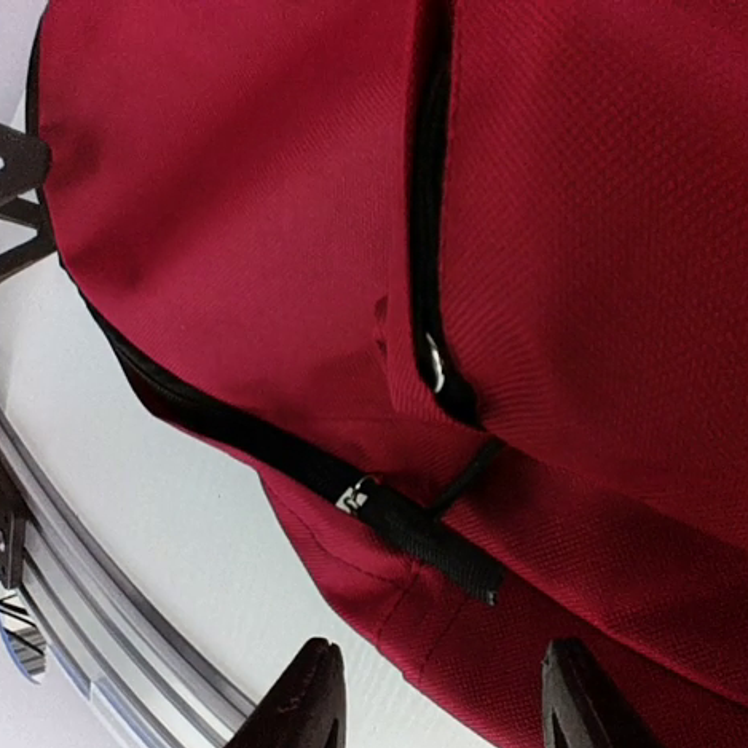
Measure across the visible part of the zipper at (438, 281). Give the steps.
Real size ≈ 5.7 cm
Opposite edges: (424, 91), (448, 413)
Apparent size = √((448 - 424)² + (413 - 91)²) = 323 px
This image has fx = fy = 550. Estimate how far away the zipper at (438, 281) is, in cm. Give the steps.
Distance = focal length · real size / apparent size = 550 · 5.7 / 323 = 9.7 cm
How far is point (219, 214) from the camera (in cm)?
13.2
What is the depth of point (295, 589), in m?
0.180
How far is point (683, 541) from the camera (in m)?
0.102
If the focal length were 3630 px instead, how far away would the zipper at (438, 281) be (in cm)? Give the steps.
Distance = focal length · real size / apparent size = 3630 · 5.7 / 323 = 64.1 cm
